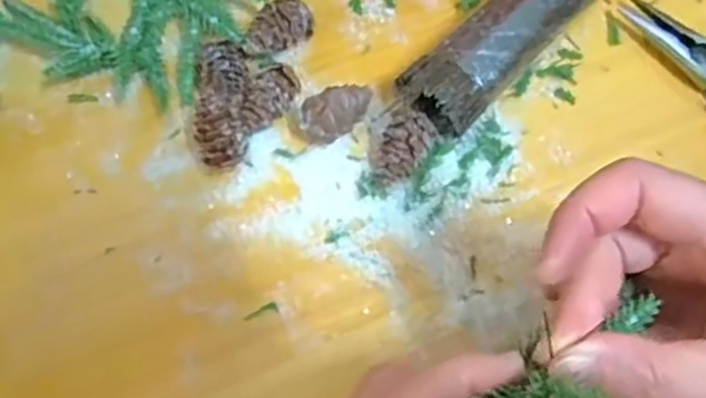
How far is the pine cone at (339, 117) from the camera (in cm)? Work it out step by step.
Opposite edges: (298, 129), (372, 92)
True size: about 3.7 cm
Size in the image = sqrt((372 - 298)^2 + (129 - 92)^2) = 83 px
Focal length: about 750 px
Distance from the camera = focal length * true size / size in the image = 750 * 3.7 / 83 = 33.4 cm
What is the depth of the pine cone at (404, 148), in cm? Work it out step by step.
Opposite edges: (430, 119), (372, 177)
True size: about 3.6 cm
Size in the image = sqrt((430 - 372)^2 + (177 - 119)^2) = 82 px
Distance from the camera = focal length * true size / size in the image = 750 * 3.6 / 82 = 32.9 cm
